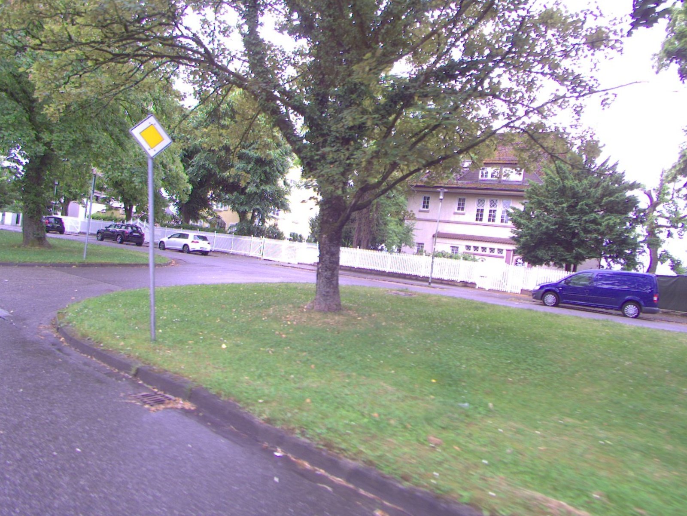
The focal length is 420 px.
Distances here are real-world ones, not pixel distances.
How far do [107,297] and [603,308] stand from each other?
56.4 ft

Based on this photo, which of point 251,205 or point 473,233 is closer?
point 473,233

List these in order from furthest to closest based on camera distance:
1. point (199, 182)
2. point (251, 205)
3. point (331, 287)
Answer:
point (199, 182) → point (251, 205) → point (331, 287)

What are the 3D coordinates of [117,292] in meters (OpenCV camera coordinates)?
(-5.36, 0.79, 10.49)

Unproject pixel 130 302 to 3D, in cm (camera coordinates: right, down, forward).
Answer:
(-412, 84, 852)

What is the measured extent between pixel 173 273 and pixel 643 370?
14425mm

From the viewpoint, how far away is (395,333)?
7887 mm

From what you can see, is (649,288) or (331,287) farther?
(649,288)

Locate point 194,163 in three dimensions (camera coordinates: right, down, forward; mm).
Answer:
(-11918, -7303, 35244)

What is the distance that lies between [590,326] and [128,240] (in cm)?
3319

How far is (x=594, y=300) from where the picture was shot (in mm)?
16667

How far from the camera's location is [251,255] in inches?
1338

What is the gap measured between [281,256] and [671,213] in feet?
110

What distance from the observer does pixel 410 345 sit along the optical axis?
6.98 m

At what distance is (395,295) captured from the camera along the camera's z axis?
13.2 meters

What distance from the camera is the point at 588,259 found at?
22962 mm

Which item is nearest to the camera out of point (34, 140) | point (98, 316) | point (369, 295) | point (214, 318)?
point (98, 316)

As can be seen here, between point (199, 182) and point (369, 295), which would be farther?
point (199, 182)

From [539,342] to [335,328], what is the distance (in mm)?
4066

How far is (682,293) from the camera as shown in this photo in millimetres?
19029

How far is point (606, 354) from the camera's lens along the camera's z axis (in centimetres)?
728

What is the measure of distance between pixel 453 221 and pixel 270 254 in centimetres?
1440

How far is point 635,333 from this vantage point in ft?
31.7
